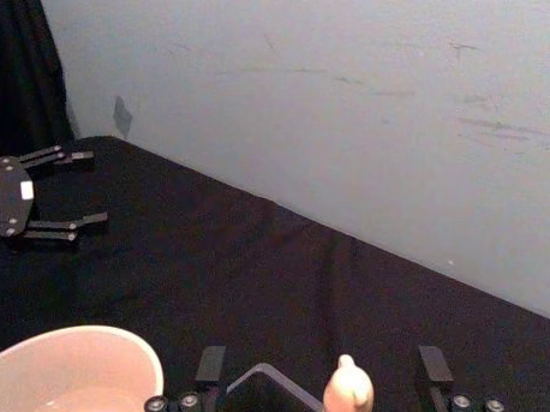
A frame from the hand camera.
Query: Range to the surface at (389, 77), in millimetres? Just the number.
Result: 431
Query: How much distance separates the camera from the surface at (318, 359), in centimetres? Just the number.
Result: 38.4
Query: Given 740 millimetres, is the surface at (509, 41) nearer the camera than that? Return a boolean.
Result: true
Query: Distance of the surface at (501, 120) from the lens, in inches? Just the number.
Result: 14.6
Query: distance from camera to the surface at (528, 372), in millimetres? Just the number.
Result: 353
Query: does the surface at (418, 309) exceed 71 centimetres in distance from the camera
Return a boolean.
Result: false
